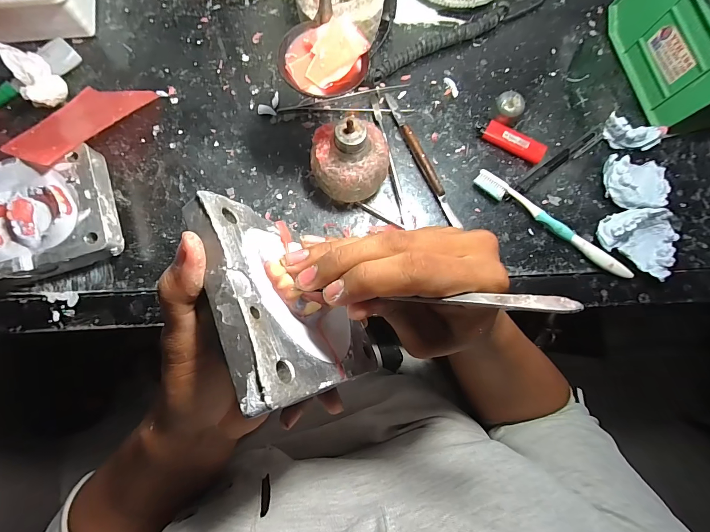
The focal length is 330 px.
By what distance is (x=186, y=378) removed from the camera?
0.595 ft

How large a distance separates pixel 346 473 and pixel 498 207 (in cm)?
29.4

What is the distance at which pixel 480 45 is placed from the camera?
39.3 cm

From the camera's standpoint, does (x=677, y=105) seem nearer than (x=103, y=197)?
No

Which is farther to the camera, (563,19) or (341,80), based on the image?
(563,19)

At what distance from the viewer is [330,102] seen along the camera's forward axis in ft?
1.223

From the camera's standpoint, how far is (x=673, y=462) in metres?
1.002

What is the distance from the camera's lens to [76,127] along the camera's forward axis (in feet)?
1.085

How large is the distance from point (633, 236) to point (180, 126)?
49.1 cm

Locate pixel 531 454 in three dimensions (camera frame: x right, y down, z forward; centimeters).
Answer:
(16.8, 17.9, 31.8)

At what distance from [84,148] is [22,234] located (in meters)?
0.093

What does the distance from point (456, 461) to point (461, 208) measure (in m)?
0.241

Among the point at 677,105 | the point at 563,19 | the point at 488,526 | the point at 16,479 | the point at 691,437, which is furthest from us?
the point at 691,437

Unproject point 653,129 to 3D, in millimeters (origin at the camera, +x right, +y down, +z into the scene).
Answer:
(324, -148, 361)

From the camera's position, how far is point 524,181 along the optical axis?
35.9 centimetres

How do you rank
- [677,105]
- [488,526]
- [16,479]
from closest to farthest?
[488,526] → [677,105] → [16,479]

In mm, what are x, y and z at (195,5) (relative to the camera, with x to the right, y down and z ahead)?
(-186, -304, 389)

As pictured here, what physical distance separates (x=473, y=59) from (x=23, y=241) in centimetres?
49.7

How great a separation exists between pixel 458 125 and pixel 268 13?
26.0cm

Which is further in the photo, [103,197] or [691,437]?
[691,437]

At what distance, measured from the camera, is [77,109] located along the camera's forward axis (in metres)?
0.353

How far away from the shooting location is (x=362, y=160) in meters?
0.306

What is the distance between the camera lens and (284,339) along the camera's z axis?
0.164m
